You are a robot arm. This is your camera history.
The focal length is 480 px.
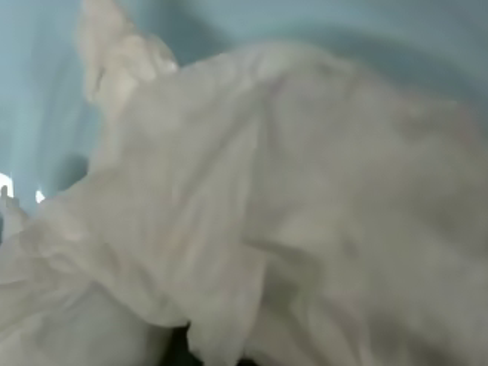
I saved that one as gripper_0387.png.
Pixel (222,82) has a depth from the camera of 92 mm.
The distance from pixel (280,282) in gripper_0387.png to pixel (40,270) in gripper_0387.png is 46 mm.
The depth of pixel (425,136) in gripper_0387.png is 91 mm.
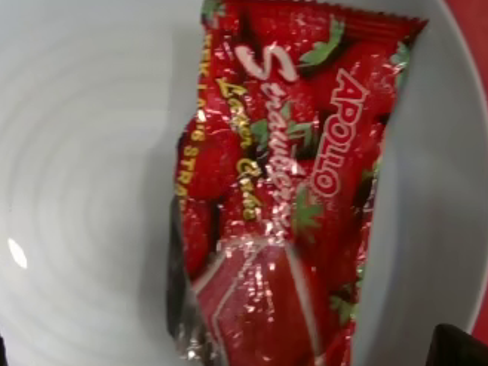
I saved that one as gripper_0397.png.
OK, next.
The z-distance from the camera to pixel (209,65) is 122 mm.
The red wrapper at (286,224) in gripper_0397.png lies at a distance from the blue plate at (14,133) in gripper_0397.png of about 76 mm.
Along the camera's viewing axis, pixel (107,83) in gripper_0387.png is 92 mm out.
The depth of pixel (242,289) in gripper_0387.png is 84 mm.
